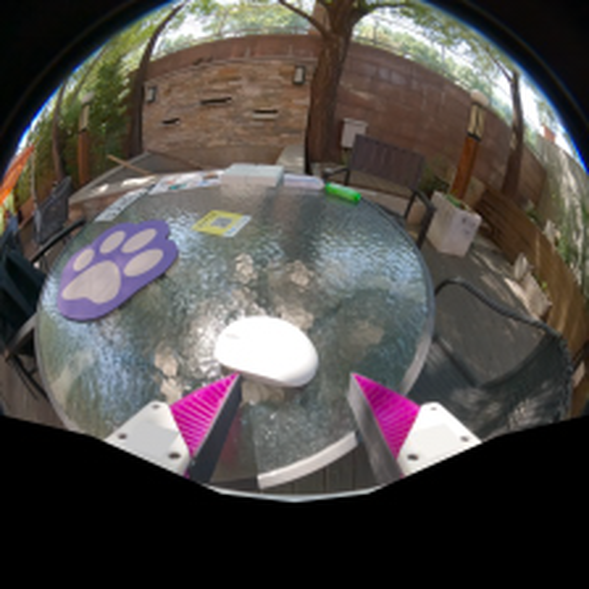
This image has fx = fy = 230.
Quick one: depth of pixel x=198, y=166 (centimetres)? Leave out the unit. 286.9
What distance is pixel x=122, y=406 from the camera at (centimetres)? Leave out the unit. 15.3
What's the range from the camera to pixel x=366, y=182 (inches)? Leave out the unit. 89.9
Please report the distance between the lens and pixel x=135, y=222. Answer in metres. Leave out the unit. 0.386
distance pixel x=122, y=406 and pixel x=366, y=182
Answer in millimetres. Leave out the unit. 2706
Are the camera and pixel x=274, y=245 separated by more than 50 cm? No.
